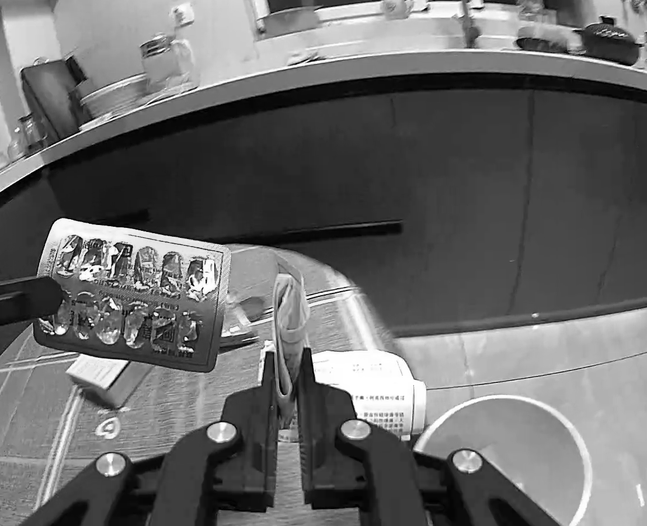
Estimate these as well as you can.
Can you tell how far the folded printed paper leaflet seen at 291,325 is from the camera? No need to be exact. 104 mm
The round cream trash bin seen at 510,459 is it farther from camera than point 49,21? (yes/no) no
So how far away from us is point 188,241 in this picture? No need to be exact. 169 mm
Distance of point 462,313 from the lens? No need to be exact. 1010 mm
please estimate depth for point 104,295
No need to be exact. 142 mm
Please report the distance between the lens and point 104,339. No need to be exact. 142 mm
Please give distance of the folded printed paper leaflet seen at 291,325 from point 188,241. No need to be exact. 91 mm
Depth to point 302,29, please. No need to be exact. 1126 mm
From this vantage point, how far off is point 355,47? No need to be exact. 1124 mm
